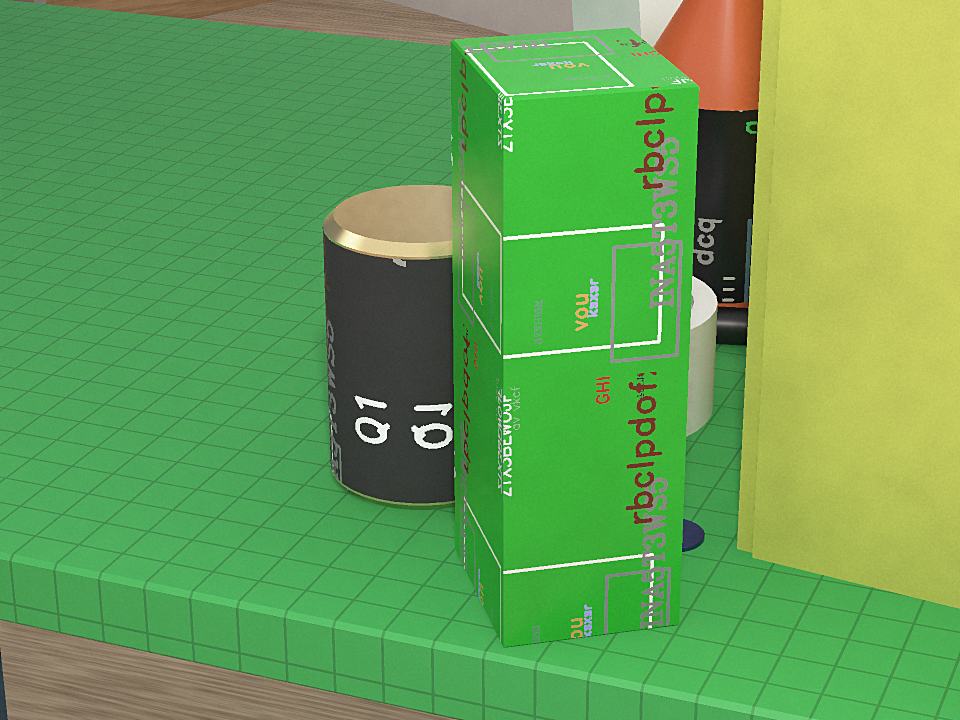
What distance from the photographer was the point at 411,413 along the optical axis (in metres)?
0.826

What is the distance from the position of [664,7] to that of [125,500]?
0.433m

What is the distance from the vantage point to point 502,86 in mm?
686

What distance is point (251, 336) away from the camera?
100.6 centimetres

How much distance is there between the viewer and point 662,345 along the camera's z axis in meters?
0.720

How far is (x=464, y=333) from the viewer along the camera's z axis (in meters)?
0.762

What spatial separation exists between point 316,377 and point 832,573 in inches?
10.63

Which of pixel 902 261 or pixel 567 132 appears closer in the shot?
pixel 567 132

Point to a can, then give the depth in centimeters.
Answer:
(391, 345), 81.6 centimeters

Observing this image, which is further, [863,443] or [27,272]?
[27,272]

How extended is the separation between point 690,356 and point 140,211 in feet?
1.274

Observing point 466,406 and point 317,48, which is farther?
point 317,48

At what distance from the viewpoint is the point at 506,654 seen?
0.748m

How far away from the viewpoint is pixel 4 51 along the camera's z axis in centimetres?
145.7

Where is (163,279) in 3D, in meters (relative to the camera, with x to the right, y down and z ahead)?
(-0.155, -0.039, 1.073)

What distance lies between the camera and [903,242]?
73.7cm

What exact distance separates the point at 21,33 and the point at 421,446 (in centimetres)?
77.3

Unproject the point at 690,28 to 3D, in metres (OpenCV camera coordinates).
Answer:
(0.093, -0.146, 0.967)
